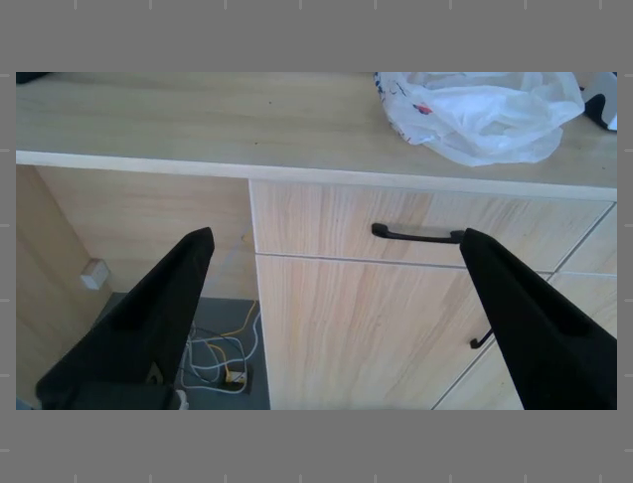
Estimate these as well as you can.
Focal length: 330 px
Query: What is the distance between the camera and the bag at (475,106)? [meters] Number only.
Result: 0.357
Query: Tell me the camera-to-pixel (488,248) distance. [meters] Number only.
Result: 0.117
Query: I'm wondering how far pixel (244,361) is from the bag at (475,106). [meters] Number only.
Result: 1.052
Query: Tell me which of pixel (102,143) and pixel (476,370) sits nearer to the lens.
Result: pixel (102,143)
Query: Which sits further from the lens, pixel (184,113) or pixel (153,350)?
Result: pixel (184,113)
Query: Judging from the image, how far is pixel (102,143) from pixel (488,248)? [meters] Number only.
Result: 0.433
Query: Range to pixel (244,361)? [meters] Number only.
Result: 1.136
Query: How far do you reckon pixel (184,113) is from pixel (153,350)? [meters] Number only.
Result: 0.459
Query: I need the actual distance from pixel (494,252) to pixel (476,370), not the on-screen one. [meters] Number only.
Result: 0.708
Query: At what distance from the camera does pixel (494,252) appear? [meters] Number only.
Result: 0.114
